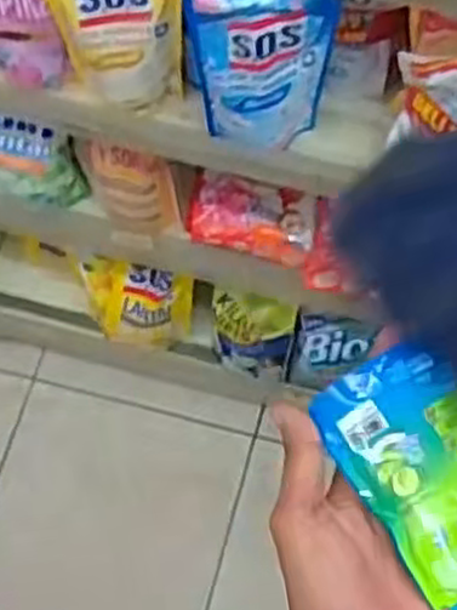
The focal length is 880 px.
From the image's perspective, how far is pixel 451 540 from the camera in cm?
38.1

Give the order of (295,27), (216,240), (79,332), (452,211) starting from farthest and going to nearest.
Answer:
1. (79,332)
2. (216,240)
3. (295,27)
4. (452,211)

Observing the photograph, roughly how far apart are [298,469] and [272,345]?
962 millimetres

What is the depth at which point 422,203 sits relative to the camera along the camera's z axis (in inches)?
15.19

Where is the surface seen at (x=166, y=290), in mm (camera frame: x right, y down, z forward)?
(-91, -20, 1330)

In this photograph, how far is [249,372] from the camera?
1.418 meters

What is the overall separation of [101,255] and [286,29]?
2.127ft

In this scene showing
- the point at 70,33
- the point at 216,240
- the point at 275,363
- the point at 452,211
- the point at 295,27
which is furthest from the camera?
the point at 275,363

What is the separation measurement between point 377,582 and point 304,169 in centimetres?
58.4

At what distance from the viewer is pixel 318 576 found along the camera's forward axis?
0.368 meters

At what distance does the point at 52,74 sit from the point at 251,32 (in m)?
0.238

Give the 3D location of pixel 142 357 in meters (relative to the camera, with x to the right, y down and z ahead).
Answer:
(-0.148, 0.092, 1.527)

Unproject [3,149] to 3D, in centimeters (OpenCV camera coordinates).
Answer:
(-26.6, -18.0, 109.1)

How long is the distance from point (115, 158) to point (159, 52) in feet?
0.660

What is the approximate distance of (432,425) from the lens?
1.295 ft

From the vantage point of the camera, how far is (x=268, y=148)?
33.93 inches

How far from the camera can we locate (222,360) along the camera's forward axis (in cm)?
144.2

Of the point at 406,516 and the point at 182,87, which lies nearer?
the point at 406,516

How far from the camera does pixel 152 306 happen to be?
4.463 feet

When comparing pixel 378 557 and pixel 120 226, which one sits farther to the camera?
pixel 120 226

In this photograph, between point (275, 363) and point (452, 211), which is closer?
point (452, 211)

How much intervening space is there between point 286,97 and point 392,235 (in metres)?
0.474

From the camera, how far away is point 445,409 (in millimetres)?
398
